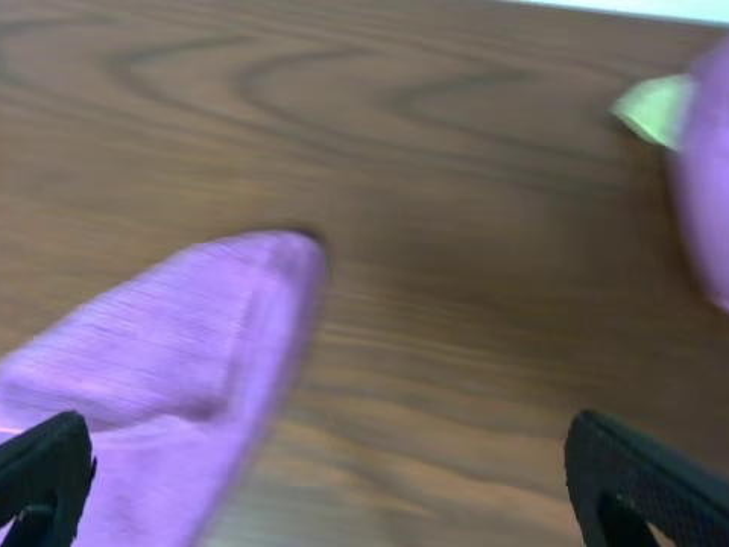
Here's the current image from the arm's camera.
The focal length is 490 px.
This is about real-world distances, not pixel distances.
the point at (x=233, y=246) → the point at (x=287, y=371) length:
0.079 meters
distance from camera to the point at (x=233, y=246):
0.283 meters
range the point at (x=463, y=46) to the point at (x=512, y=345):
0.212 meters
